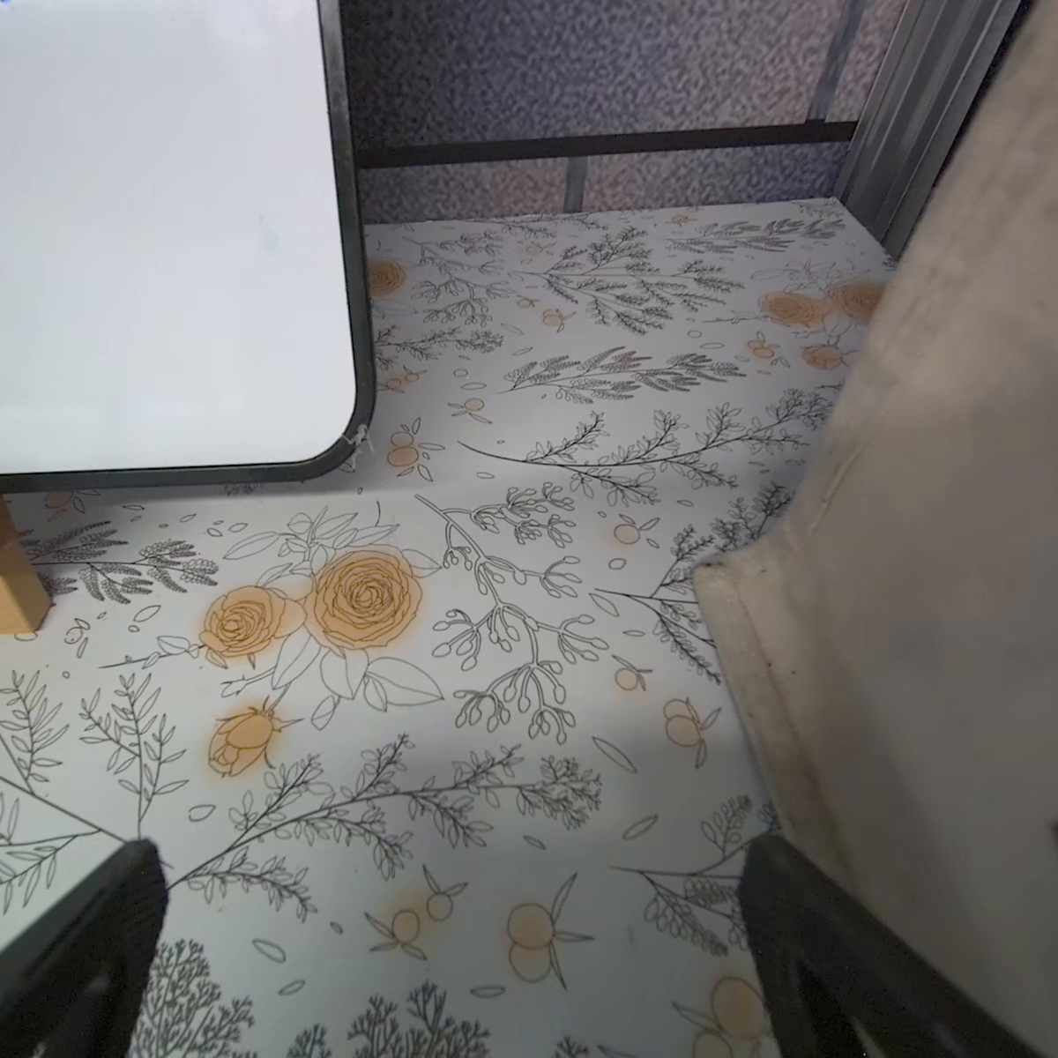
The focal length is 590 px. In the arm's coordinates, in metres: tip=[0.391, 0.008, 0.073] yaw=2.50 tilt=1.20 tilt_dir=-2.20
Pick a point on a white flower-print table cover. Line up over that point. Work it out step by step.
White flower-print table cover: at (376, 681)
Going straight down, the gripper lands at: (461, 947)
Error right in the picture ~ -0.025 m
Error up in the picture ~ 0.066 m
Picture right, in the arm's axes = (cos(yaw), sin(yaw)) = (cos(2.50), sin(2.50)) = (-0.801, 0.598)
Picture up, in the arm's axes = (-sin(yaw), cos(yaw)) = (-0.598, -0.801)
Move = error right * picture right + error up * picture up = -0.025 * (-0.801, 0.598) + 0.066 * (-0.598, -0.801) = (-0.019, -0.068) m
Goal = tip + move = (0.391, 0.008) + (-0.019, -0.068) = (0.372, -0.060) m
Distance to move = sqrt((-0.019)**2 + (-0.068)**2) = 0.071 m
Already lined up (within 0.02 m)? 0.071 >= 0.02, so no
